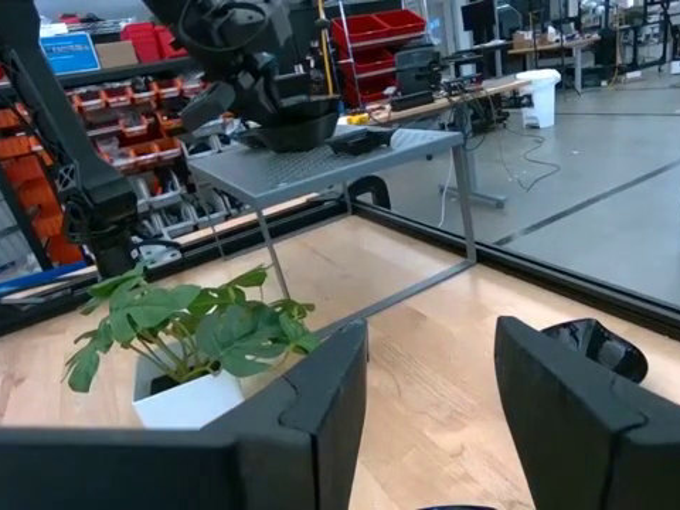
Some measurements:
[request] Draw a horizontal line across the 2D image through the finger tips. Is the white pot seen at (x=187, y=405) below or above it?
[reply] below
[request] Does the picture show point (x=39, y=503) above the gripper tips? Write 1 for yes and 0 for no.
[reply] 0
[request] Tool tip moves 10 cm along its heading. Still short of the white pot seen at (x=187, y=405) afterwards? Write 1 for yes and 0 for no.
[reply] 1
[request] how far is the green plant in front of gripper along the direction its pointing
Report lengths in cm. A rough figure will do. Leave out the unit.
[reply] 17
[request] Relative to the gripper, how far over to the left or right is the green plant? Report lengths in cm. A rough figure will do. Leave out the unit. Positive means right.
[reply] -11
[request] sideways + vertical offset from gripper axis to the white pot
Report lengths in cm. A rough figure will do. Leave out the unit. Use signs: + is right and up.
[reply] (-15, -16)
